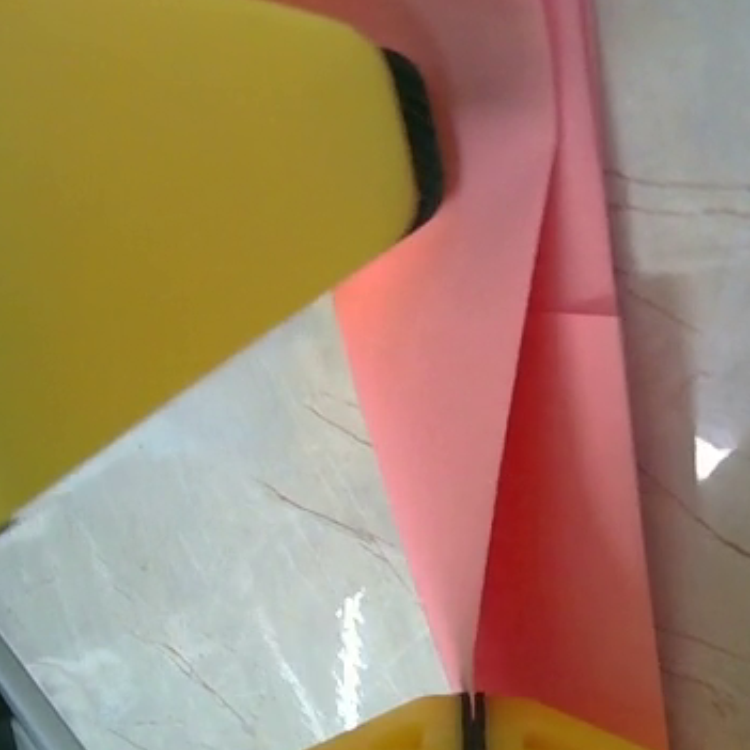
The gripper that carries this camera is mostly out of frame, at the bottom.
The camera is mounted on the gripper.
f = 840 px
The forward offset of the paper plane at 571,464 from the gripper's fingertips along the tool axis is 6 millimetres.
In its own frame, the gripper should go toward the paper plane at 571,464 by 9 millimetres to the right and 32 millimetres up.
